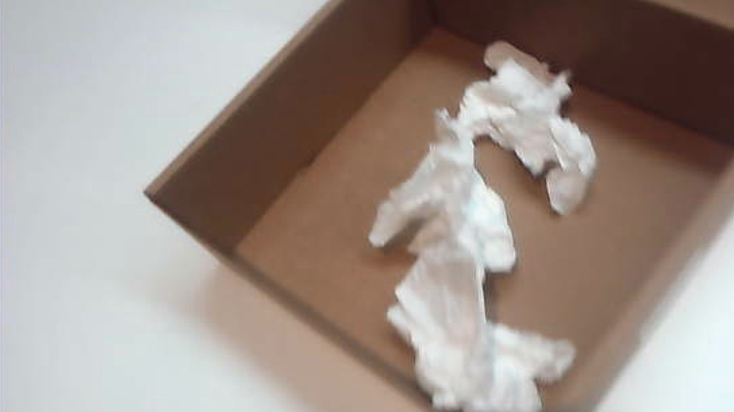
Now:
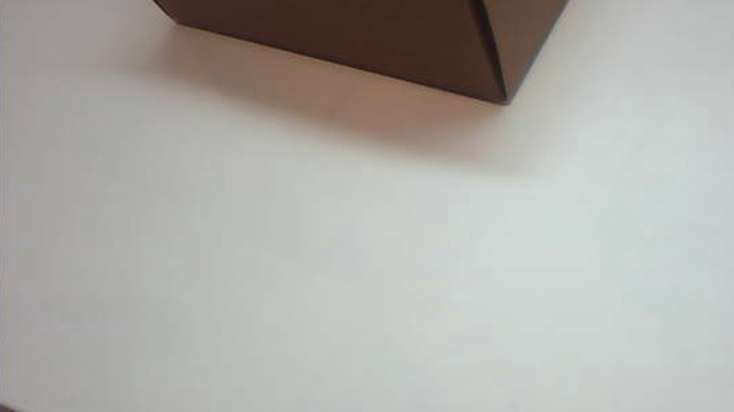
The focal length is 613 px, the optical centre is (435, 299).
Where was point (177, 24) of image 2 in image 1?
[220, 263]
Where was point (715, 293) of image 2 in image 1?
out of view
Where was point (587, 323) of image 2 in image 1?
out of view
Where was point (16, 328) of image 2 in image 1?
out of view
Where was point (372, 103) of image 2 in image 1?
out of view
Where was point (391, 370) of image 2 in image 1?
out of view
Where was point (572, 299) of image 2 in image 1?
out of view
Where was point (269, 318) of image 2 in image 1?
out of view
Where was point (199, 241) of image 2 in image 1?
out of view
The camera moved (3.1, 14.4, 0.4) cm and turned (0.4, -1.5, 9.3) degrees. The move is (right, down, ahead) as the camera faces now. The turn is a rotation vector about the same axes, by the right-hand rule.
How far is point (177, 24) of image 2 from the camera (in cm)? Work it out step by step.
Same point in image 1: (220, 263)
Lens distortion: small
With the camera's turn undone = (220, 263) rotated by (-0.4, 1.5, -9.3) degrees = (235, 301)
Parallax in y = 301 − 24 = 277 px
Pixels from centre = 301 − 299 = 2 px
Depth = (focal length × move down − pixels from centre × move ahead) ÷ parallax = (613 × 14.4 − 2 × 0.4) ÷ 277 = (8827.2 − 0.8) ÷ 277 = 8826.4 ÷ 277 = 31.9 cm
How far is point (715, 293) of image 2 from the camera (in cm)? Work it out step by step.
Same point in image 1: out of view, so can't triangulate
Estimated depth ≈ 18.4 cm
